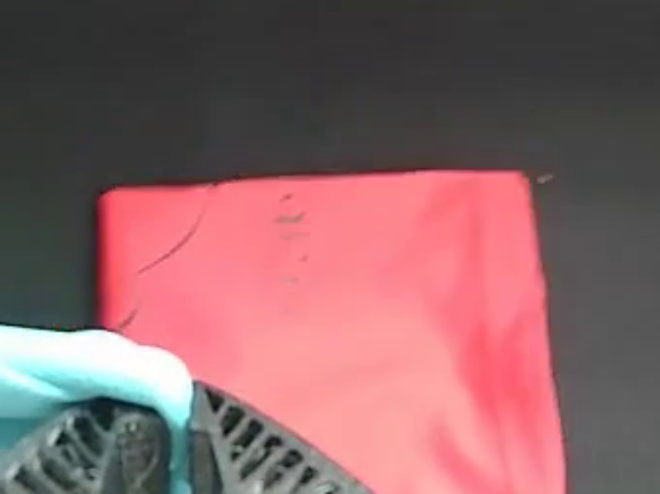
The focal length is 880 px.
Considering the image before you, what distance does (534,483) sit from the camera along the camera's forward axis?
0.326 m

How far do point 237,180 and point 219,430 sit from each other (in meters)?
0.248

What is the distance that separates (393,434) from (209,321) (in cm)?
7.7

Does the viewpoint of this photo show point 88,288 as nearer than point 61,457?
No

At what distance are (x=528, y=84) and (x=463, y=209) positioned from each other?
3.54 inches

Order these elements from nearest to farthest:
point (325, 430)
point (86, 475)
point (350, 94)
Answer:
point (86, 475)
point (325, 430)
point (350, 94)

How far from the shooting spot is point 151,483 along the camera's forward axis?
0.409ft

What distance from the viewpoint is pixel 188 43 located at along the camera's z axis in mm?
375

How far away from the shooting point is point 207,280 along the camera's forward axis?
0.325 m

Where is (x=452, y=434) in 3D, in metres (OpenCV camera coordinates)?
(0.043, 0.067, 0.327)

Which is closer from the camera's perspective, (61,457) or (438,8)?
(61,457)

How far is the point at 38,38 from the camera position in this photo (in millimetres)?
359

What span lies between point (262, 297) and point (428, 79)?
0.444 ft

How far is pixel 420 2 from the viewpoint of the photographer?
410 millimetres

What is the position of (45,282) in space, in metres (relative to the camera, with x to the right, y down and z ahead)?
(-0.109, 0.014, 0.330)

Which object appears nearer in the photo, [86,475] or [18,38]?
[86,475]

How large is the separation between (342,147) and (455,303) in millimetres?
84

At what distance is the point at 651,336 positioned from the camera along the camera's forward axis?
388 mm

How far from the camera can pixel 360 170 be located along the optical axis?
14.82 inches

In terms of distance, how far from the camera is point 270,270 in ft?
1.085

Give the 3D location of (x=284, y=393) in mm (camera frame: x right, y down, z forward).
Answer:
(-16, 52, 317)

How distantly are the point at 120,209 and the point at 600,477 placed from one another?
0.214m

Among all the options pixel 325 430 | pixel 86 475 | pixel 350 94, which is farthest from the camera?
pixel 350 94
